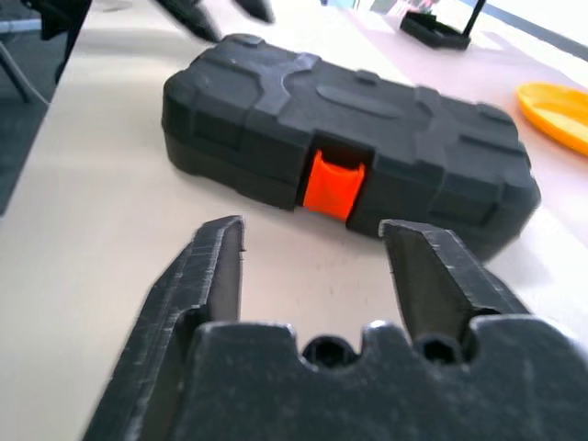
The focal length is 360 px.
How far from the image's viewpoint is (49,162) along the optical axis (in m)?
0.245

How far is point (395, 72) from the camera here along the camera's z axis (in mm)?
482

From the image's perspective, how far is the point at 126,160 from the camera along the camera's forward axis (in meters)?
0.260

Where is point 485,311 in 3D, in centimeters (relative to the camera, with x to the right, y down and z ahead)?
(3.5, 1.7, 6.5)

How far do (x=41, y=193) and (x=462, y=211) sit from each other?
249 millimetres

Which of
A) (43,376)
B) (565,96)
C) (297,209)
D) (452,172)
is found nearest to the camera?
(43,376)

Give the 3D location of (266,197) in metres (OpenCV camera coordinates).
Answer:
(-0.016, -0.012, 0.236)

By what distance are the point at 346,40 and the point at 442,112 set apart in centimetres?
36.3

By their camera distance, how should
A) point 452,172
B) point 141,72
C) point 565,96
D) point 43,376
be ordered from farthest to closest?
point 565,96, point 141,72, point 452,172, point 43,376

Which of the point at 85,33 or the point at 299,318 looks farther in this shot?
the point at 85,33

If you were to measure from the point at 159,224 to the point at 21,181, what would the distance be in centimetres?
9.6

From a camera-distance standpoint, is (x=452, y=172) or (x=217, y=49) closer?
(x=452, y=172)

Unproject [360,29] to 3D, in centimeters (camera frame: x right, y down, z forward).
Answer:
(11.5, -31.2, 60.5)

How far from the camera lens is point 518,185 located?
0.635ft

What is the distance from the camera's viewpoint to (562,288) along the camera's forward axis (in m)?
0.235

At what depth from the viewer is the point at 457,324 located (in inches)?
2.70

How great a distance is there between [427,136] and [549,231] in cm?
14.6

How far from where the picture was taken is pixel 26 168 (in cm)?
23.7

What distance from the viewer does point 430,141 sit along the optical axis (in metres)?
0.211

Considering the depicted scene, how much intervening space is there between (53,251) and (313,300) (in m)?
0.144

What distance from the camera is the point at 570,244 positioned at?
270mm

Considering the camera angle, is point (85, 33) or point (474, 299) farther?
point (85, 33)

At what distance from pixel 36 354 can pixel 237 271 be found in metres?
0.119
